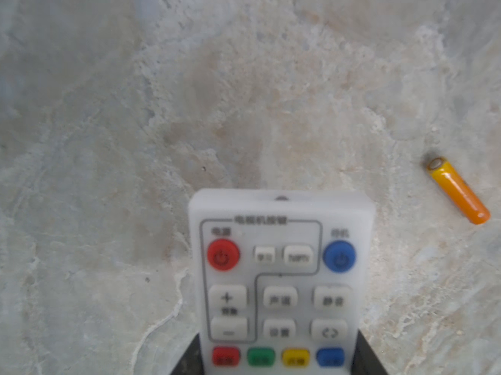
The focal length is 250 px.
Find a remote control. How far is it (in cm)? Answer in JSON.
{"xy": [278, 245], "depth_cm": 6.8}
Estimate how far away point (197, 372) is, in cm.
7.3
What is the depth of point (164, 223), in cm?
12.4
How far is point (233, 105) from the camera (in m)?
0.12
